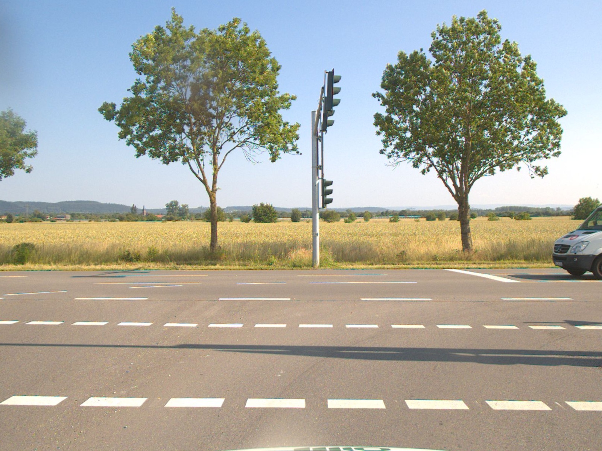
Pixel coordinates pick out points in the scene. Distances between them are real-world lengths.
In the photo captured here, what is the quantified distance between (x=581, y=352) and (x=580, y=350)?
0.23ft

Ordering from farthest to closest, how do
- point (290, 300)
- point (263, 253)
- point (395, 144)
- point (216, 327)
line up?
point (395, 144) → point (263, 253) → point (290, 300) → point (216, 327)

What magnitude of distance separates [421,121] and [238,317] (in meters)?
25.1

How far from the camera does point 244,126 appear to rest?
31912 mm

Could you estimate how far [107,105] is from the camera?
30.5m

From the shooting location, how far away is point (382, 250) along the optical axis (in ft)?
119

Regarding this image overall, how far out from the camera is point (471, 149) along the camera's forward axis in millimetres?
32174

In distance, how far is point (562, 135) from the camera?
3140 centimetres

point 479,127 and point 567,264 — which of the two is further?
point 479,127

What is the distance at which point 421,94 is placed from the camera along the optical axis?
1215 inches

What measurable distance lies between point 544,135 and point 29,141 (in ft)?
94.6

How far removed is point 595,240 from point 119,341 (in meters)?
14.9

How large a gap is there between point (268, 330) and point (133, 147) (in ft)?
93.0

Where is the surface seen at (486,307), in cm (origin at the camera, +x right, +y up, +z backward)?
(345, -147, -1125)

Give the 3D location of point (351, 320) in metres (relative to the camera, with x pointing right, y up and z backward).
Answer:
(0.81, -1.44, -9.75)

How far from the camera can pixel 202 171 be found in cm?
3283

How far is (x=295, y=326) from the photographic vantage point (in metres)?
9.16

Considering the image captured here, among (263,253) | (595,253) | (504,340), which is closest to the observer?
(504,340)

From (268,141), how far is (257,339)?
1011 inches

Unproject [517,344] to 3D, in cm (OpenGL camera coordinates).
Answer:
(275, -145, -769)

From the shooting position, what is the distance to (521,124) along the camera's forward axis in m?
34.9

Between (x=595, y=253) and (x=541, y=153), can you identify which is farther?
(x=541, y=153)

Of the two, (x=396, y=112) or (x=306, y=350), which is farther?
(x=396, y=112)
